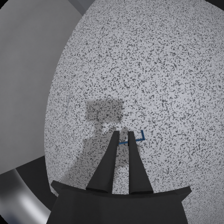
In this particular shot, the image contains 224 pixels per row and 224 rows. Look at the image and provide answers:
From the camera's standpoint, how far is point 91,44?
0.651 ft

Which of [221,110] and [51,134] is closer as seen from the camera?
[221,110]

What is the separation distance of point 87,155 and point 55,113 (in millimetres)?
138

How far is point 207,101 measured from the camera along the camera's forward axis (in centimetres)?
12.3

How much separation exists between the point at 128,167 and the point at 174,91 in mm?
172

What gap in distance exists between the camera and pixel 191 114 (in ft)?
0.450

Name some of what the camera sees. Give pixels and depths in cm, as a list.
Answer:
- hex key [137, 140]: 17.0 cm

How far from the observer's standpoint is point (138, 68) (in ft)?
0.546

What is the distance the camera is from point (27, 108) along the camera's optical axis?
1.301ft

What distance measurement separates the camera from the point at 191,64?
0.129 m

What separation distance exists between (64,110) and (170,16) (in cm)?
34.5

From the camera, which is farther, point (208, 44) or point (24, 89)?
point (24, 89)

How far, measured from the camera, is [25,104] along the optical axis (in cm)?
37.8

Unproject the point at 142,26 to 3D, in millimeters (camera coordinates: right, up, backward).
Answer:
(58, 186, -155)

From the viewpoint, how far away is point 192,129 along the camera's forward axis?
137mm

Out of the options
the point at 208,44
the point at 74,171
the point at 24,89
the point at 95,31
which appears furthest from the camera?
the point at 24,89

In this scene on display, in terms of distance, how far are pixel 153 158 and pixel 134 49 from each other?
0.213 m

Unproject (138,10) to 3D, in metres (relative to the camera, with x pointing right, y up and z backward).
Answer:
(0.053, 0.256, -0.153)
